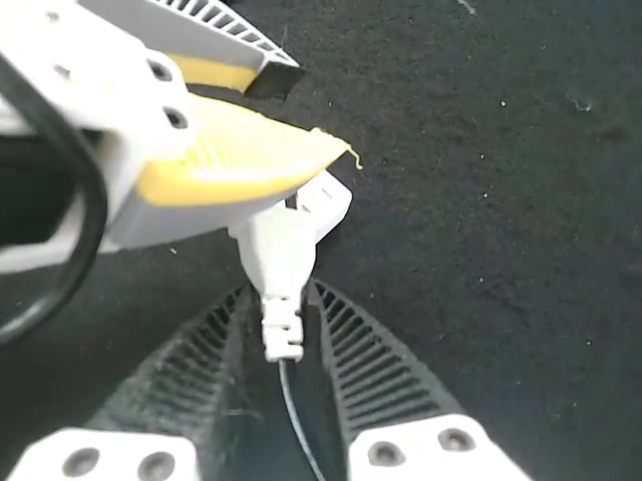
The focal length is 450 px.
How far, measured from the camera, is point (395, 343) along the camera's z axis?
0.325 feet

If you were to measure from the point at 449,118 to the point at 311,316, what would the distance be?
6.70 inches

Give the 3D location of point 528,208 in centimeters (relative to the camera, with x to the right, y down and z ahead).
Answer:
(10.8, -1.3, 23.1)

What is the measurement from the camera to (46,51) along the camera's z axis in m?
0.062

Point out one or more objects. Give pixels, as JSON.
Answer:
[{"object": "thin black cord", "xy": [293, 411]}]

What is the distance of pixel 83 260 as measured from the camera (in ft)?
0.253

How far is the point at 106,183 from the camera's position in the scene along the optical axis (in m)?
0.072

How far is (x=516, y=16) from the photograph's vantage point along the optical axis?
0.283 metres

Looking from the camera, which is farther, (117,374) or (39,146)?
(117,374)

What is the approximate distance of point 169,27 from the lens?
0.105 metres

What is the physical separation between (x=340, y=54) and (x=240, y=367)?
19.9 cm

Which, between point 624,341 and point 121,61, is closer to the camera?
point 121,61

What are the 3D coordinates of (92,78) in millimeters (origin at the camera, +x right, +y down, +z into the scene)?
(-31, -22, 64)

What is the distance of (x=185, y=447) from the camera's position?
0.069m

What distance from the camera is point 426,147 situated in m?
0.234

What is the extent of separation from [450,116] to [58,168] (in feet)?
0.705

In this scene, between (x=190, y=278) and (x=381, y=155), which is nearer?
(x=190, y=278)

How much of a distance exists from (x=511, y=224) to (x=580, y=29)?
0.521 feet
